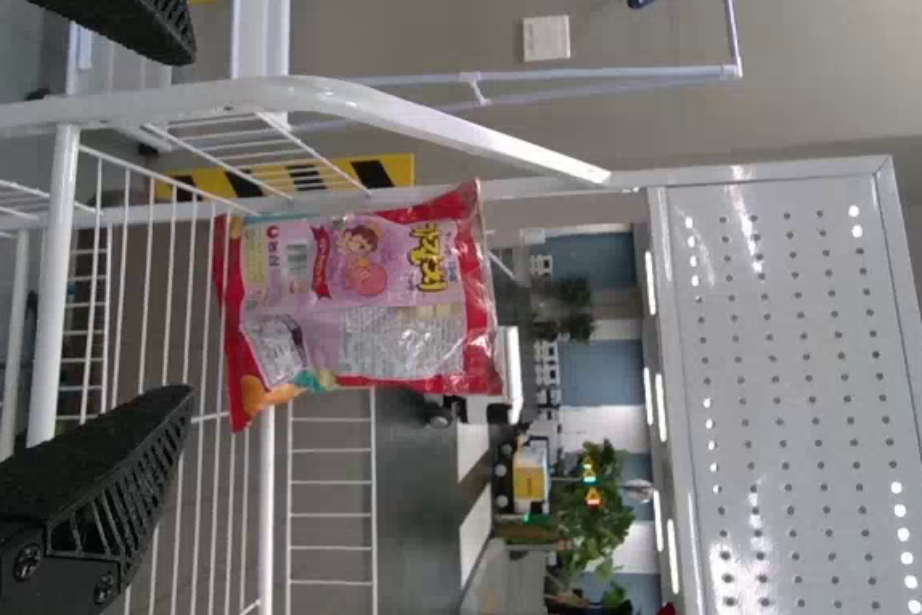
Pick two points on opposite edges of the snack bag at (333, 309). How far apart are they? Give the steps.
Real size: about 20.9 cm
Edge pixels: (227, 324), (490, 287)
Size in pixels = sqrt((490 - 227)^2 + (324 - 287)^2) = 266 px
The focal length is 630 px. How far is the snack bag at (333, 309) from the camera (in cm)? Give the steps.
Distance from the camera = focal length * real size / size in pixels = 630 * 20.9 / 266 = 49.5 cm
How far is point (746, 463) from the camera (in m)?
0.481
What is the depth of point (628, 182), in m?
0.534
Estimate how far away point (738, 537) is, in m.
0.473
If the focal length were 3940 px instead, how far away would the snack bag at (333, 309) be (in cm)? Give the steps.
Distance from the camera = focal length * real size / size in pixels = 3940 * 20.9 / 266 = 309.6 cm
